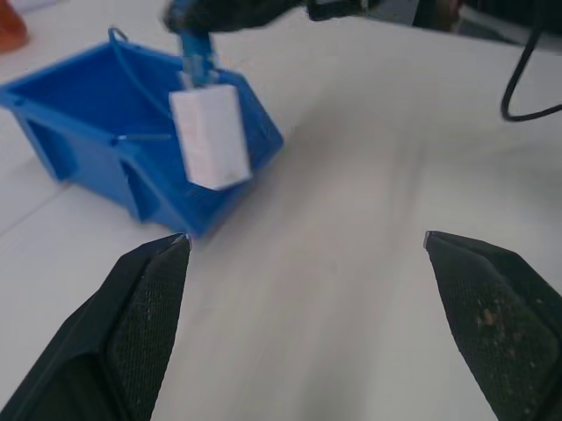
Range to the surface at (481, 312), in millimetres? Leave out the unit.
74
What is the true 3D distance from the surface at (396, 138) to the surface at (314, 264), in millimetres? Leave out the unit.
189
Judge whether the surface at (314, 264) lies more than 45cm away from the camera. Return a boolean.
false
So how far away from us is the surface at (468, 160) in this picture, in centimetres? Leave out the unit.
33.1
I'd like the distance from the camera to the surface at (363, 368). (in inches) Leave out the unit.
7.7
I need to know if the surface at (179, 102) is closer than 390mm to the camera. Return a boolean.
true
